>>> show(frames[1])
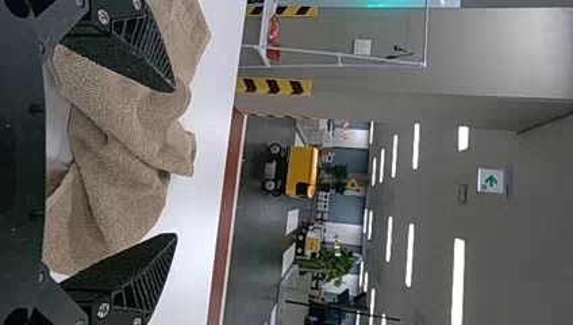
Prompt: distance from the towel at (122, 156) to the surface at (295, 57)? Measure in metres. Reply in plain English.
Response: Straight-line distance, the towel at (122, 156) to the surface at (295, 57): 2.19 meters.

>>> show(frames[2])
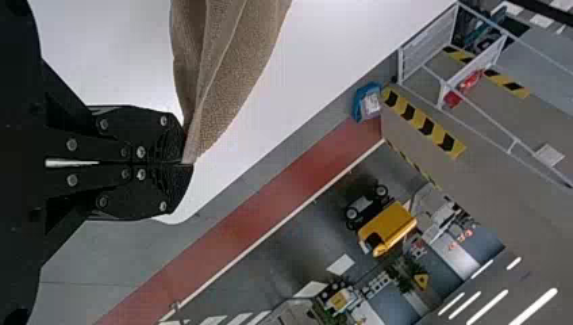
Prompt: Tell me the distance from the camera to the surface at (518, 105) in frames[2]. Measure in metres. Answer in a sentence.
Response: The surface at (518, 105) in frames[2] lies at roughly 2.10 meters from the camera.

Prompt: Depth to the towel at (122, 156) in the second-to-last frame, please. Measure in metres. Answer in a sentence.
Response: The photo places the towel at (122, 156) in the second-to-last frame at a depth of 0.29 meters.

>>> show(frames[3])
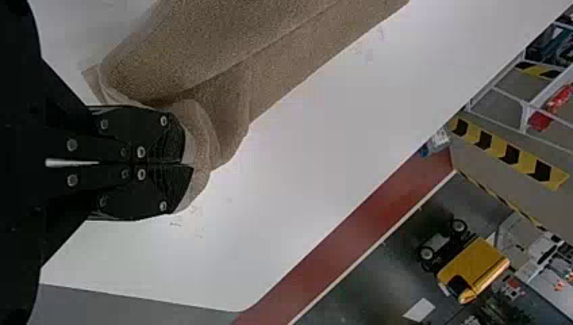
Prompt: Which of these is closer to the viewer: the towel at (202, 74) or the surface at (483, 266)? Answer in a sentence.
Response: Of the towel at (202, 74) and the surface at (483, 266), the lower depth value goes to the towel at (202, 74).

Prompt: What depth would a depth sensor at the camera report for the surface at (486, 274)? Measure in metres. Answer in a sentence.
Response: The surface at (486, 274) lies at roughly 3.29 meters from the camera.

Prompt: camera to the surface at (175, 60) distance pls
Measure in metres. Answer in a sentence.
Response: Relative to the camera, the surface at (175, 60) sits at a depth of 0.25 meters.

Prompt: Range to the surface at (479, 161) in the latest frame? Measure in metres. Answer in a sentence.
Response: Looking through the camera, the surface at (479, 161) in the latest frame is about 2.27 meters away.

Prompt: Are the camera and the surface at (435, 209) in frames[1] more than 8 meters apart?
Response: No

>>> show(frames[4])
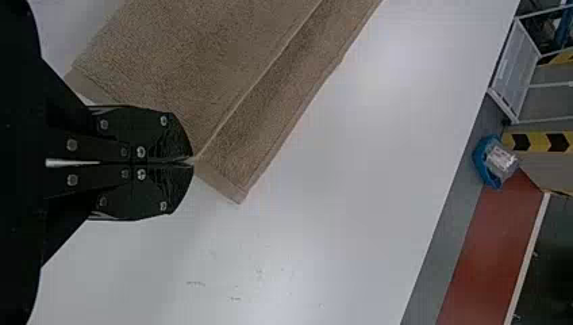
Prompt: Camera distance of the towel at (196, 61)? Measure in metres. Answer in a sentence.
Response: The camera depth at the towel at (196, 61) is 0.24 meters.

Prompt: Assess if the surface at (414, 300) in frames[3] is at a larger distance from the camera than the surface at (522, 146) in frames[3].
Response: Yes

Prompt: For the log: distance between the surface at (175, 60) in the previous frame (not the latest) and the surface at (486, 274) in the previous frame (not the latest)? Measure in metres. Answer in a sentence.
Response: The surface at (486, 274) in the previous frame (not the latest) lies at a distance from the surface at (175, 60) in the previous frame (not the latest) of about 4.06 meters.

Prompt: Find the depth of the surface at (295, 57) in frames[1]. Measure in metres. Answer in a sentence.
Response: Seen from the camera, the surface at (295, 57) in frames[1] lies at a depth of 2.32 meters.

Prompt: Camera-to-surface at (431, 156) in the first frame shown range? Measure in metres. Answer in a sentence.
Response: The surface at (431, 156) in the first frame shown appears at a camera distance of 5.32 meters.

